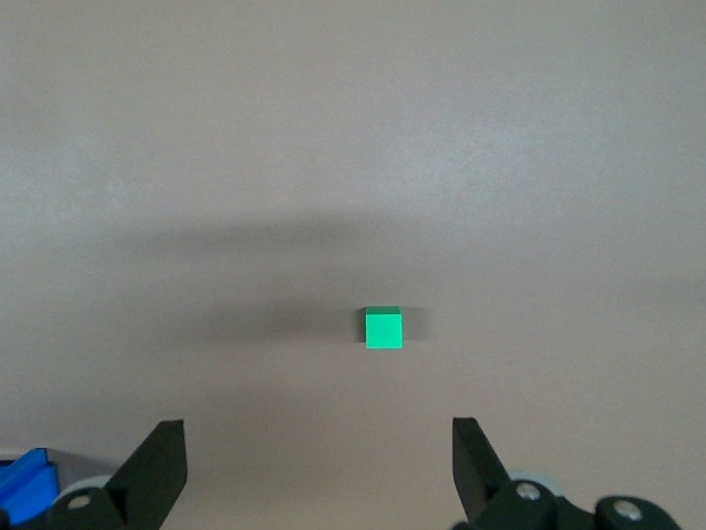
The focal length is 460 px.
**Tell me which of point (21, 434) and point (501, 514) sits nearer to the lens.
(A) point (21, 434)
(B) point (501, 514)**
B

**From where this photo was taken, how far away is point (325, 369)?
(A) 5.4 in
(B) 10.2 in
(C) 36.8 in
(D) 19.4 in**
D

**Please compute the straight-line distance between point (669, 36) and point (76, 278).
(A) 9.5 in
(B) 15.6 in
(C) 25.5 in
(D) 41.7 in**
C

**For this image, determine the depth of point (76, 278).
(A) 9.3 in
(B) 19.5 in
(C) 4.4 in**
B

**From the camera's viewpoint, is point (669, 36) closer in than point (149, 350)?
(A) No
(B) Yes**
B

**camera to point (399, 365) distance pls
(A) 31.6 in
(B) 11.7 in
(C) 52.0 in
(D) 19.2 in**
D

